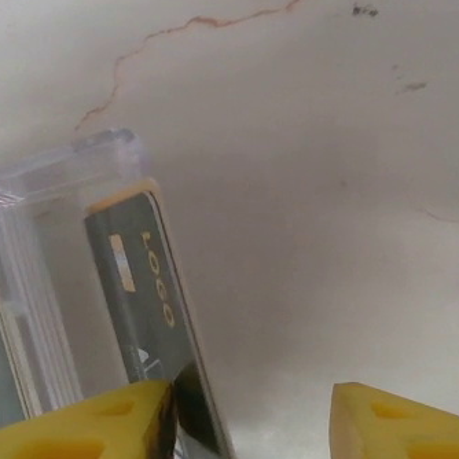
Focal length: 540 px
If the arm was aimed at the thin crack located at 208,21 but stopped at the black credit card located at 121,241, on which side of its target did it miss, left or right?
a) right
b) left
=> b
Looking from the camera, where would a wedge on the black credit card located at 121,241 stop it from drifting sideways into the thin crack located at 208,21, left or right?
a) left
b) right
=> b
